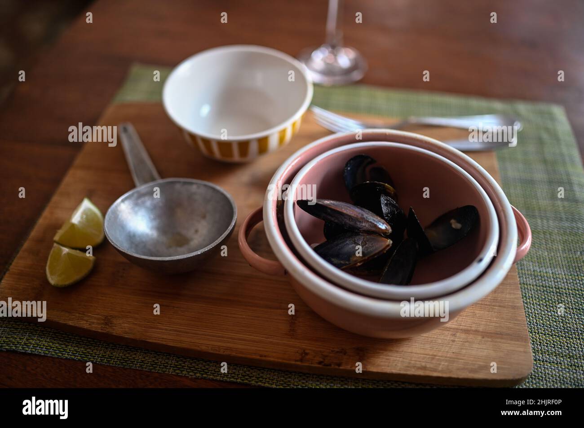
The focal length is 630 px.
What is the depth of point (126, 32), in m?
0.74
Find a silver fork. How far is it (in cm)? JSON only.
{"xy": [452, 122], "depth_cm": 56.0}
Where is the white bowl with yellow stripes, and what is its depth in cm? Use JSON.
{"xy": [238, 101], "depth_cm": 58.3}
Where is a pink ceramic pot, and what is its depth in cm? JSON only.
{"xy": [369, 307], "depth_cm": 35.1}
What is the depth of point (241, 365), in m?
0.41
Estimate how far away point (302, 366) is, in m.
0.41
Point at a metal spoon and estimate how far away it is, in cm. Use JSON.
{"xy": [166, 215], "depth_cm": 47.1}
